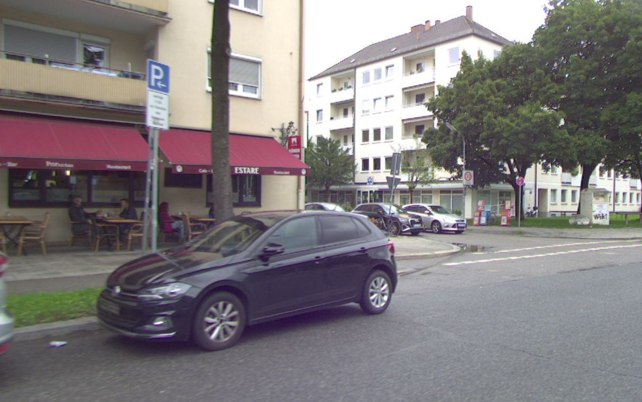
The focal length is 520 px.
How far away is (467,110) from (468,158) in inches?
234

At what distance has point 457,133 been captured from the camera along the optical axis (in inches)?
1272

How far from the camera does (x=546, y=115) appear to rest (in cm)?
2696

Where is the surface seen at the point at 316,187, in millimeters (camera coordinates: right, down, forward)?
(-346, -1435, 60828)

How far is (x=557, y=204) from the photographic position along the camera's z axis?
51.9 meters

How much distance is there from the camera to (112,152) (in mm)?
13337

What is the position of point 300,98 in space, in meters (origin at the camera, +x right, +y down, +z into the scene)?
(-0.69, -3.52, 18.86)

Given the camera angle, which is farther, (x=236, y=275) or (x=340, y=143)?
(x=340, y=143)

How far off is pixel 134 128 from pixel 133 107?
1.94 m

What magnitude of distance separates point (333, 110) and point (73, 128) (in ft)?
154

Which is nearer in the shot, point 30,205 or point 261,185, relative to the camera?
point 30,205

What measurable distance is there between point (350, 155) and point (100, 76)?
3875 cm

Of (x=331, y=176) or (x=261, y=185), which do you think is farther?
(x=331, y=176)

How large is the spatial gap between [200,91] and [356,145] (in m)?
39.6

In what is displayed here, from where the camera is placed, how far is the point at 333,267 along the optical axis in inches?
262

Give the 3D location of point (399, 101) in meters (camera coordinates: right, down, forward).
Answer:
(7.67, -9.31, 50.56)

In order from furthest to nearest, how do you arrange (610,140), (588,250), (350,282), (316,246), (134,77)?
(610,140) > (588,250) > (134,77) > (350,282) > (316,246)

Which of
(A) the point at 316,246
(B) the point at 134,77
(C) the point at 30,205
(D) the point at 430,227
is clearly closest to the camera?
(A) the point at 316,246

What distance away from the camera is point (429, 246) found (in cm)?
1724

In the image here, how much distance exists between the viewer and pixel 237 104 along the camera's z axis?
692 inches

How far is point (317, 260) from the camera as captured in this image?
6472 millimetres

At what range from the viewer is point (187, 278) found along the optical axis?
18.2 feet

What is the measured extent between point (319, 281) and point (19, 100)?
35.9 ft
